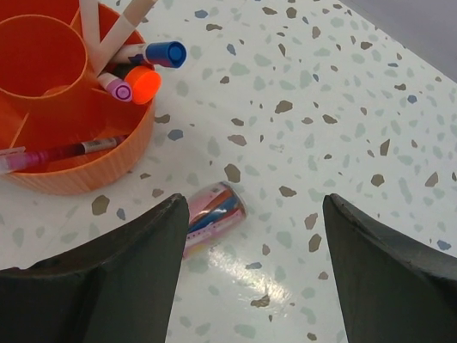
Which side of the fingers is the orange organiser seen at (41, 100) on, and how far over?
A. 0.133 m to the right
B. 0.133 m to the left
B
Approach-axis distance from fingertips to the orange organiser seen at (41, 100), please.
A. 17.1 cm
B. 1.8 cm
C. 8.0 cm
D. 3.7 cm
C
